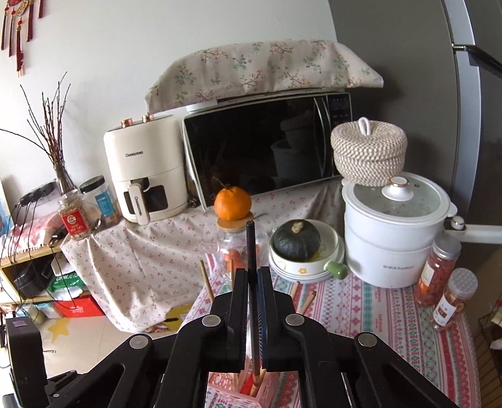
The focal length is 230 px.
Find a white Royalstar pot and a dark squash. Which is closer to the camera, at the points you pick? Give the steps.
White Royalstar pot: at (392, 222), depth ≈ 33.3 cm
Dark squash: at (297, 240), depth ≈ 46.8 cm
Comparison: 33.3 < 46.8
Closer to the camera: white Royalstar pot
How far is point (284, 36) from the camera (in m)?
0.723
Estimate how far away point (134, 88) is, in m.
0.702
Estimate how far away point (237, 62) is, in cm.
45.0
